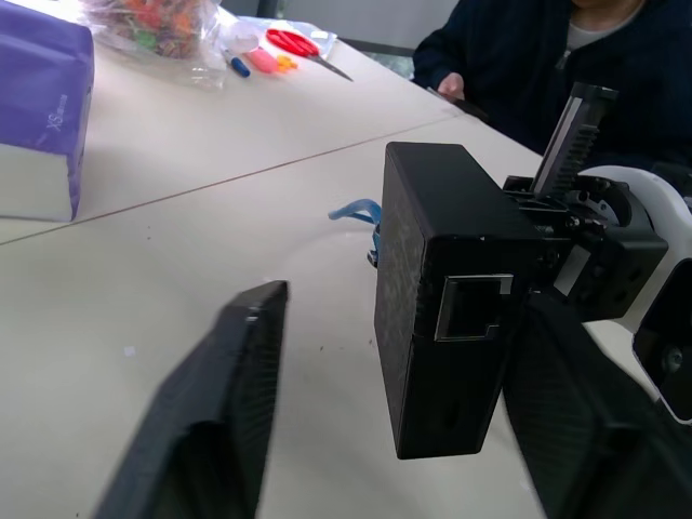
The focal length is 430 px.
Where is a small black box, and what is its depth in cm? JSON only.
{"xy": [460, 249], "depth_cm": 7.3}
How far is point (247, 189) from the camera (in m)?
0.31
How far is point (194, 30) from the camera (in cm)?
41.7
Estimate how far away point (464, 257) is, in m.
0.07
